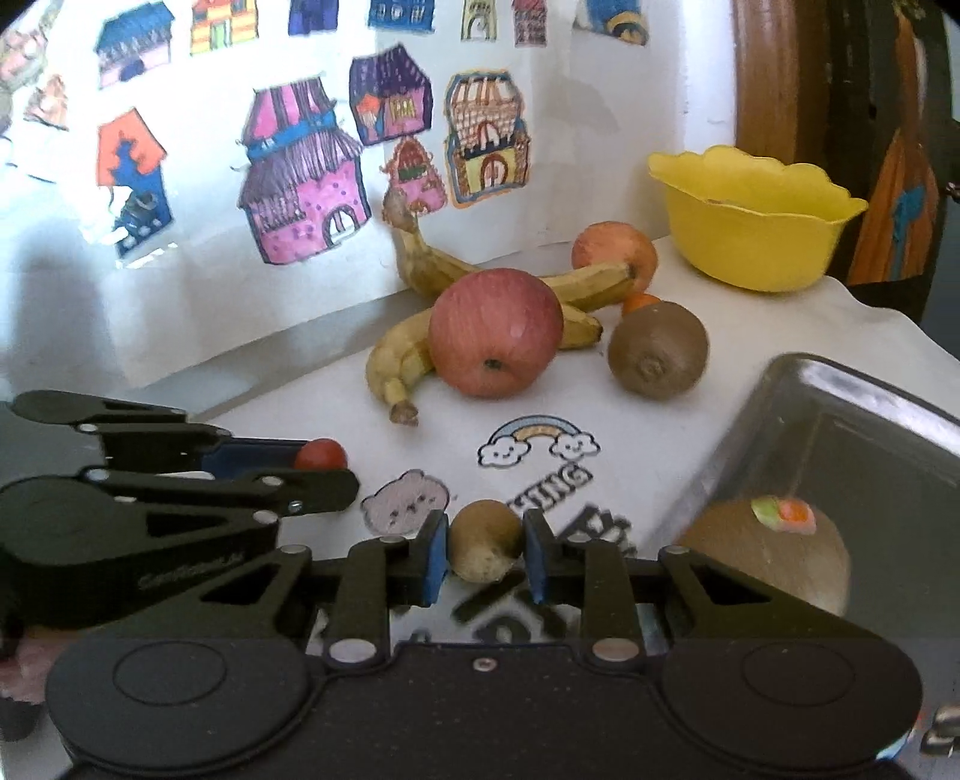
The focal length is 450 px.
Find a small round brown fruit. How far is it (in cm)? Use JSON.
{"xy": [485, 545], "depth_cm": 12.8}
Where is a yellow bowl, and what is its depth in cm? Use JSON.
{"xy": [758, 223], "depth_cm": 27.5}
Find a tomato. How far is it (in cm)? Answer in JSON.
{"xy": [321, 453], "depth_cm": 17.9}
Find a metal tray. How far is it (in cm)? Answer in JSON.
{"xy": [825, 434], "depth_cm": 20.0}
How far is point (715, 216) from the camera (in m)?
0.296
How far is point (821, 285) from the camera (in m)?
0.358
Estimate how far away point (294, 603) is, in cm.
7.1
